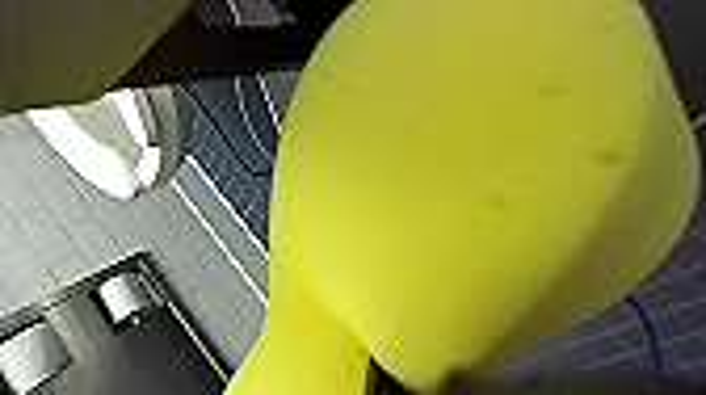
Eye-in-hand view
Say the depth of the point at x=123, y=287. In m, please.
0.817 meters

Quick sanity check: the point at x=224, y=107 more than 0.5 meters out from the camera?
Yes

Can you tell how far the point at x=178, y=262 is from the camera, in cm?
97.7 centimeters

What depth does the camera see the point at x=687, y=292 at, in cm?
62.8 centimeters

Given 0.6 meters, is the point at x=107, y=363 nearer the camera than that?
No

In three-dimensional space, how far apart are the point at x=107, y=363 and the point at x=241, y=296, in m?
0.350 meters

